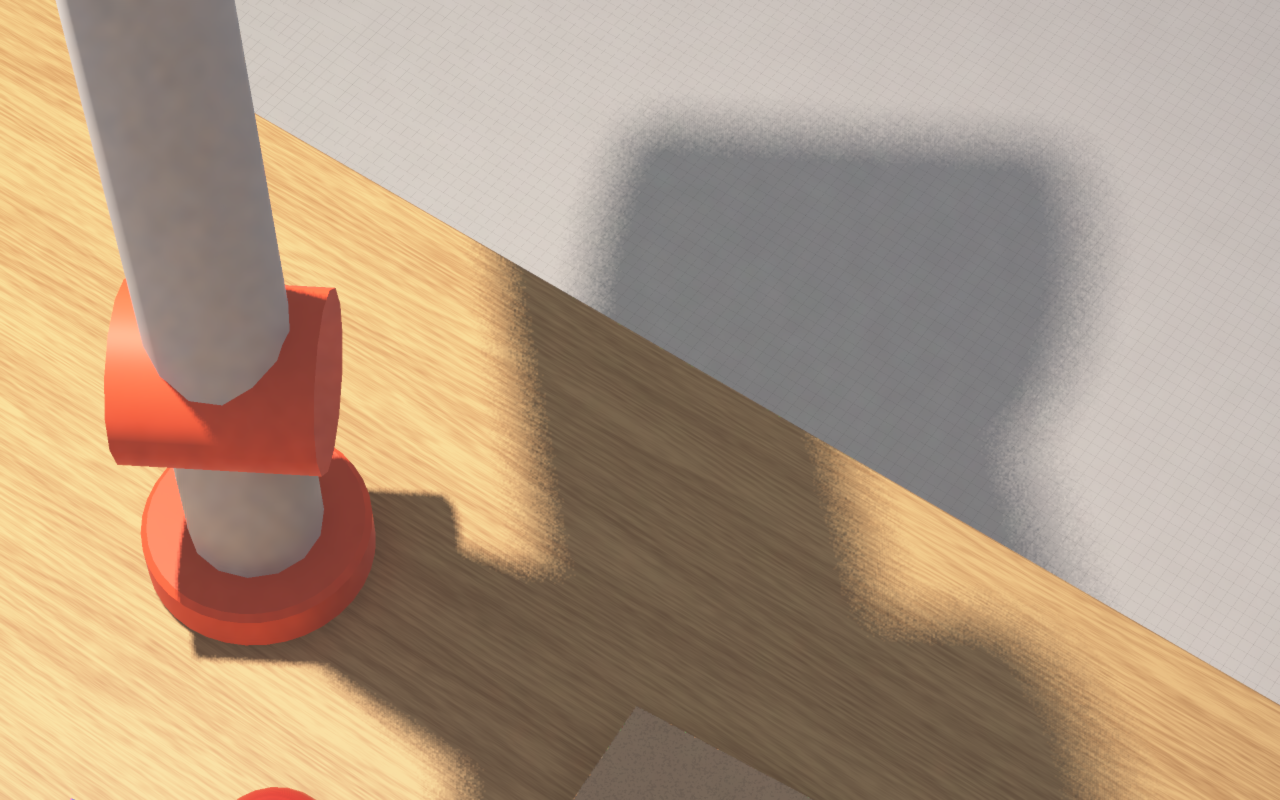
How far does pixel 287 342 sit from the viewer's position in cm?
166.5

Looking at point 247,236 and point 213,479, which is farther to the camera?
point 213,479

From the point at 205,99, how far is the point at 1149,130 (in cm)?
159.5

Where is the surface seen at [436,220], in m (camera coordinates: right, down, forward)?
(-0.136, -0.120, 2.017)

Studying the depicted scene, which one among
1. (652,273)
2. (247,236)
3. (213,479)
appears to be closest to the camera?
(247,236)

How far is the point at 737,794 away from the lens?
1754mm

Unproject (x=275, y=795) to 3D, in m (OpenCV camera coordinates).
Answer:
(-0.206, 0.224, 1.707)

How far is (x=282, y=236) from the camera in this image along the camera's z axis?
201.0 centimetres

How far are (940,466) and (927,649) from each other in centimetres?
85.2

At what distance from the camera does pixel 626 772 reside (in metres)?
1.762

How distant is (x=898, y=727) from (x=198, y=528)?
0.434 meters

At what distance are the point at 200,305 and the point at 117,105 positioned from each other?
165 mm

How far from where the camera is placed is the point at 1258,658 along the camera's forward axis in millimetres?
2565

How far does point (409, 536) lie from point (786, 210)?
1.030 m

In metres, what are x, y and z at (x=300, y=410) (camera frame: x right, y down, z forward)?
(-0.187, 0.006, 1.665)

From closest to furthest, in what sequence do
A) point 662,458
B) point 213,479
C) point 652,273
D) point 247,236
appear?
point 247,236
point 213,479
point 662,458
point 652,273

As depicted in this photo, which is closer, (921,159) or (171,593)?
(171,593)

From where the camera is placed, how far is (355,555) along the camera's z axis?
183.1 centimetres

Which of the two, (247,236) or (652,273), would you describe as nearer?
(247,236)

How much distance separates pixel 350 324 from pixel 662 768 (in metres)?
0.392

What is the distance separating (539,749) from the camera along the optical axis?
179.6cm

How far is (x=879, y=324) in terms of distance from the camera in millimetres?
2761

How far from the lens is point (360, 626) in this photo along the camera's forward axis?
6.046ft
